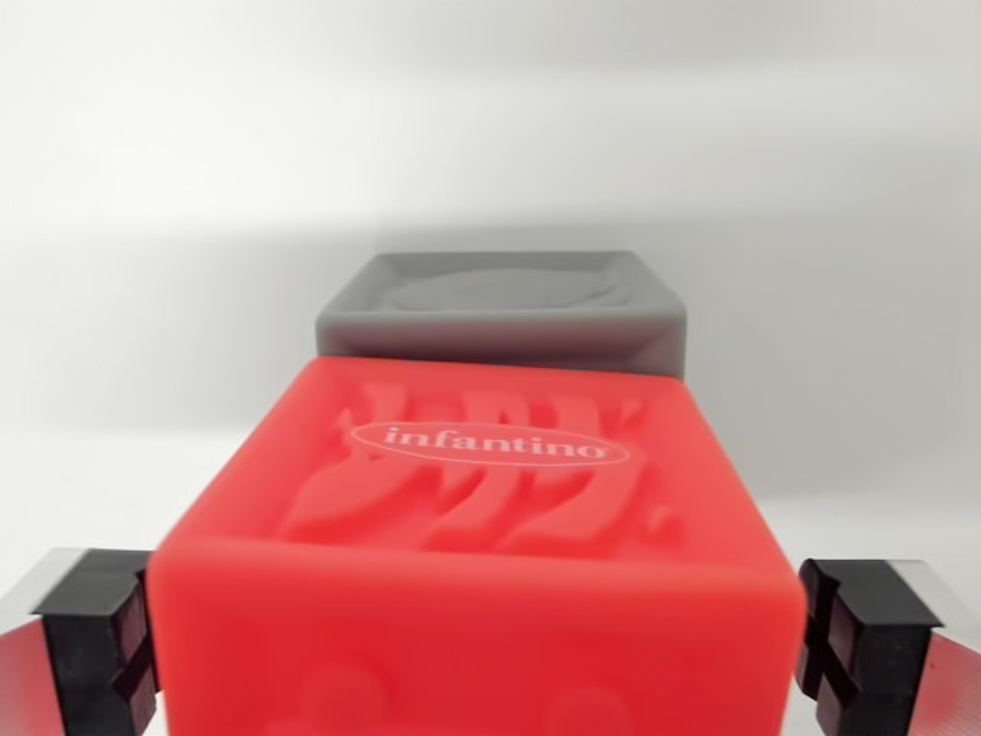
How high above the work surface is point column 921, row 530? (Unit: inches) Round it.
0 in
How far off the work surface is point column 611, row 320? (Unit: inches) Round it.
2 in
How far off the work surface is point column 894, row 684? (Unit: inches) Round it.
3 in
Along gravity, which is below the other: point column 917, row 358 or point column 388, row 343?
point column 917, row 358
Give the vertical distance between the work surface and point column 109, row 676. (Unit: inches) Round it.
3 in
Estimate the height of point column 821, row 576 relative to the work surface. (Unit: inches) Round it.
3 in
